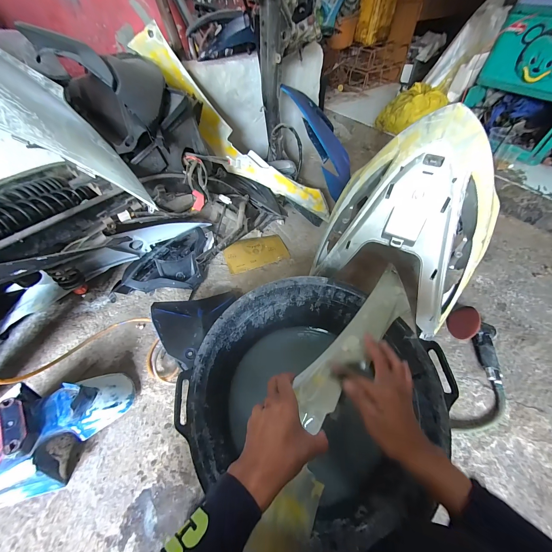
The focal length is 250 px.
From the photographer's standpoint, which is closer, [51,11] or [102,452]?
[102,452]

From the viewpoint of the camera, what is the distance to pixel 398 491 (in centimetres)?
40.4

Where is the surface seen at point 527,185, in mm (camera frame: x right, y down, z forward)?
(964, -345, 942)

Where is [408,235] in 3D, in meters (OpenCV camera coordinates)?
(0.296, -0.090, 0.548)

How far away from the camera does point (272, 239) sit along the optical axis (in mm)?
950

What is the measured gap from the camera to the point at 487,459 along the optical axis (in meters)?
0.540

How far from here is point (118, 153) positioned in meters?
0.473

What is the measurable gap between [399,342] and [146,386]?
626mm

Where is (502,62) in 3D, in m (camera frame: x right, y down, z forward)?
(0.888, -0.834, 0.963)

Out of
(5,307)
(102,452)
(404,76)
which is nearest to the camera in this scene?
(102,452)

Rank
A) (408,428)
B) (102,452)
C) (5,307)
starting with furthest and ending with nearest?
(5,307) → (102,452) → (408,428)

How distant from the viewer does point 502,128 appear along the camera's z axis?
1011 mm

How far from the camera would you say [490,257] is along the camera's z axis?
0.887m

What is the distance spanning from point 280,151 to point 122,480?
108.8 cm

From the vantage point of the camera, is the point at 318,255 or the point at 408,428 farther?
the point at 318,255

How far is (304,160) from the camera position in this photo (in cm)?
126.8

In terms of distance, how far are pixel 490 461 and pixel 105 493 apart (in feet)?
2.726

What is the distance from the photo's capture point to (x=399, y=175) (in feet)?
1.703

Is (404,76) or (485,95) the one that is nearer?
(485,95)

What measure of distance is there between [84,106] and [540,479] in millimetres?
1289

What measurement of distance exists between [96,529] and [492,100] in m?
1.905

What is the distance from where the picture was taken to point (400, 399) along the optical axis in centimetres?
34.1

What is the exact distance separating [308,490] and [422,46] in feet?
8.231
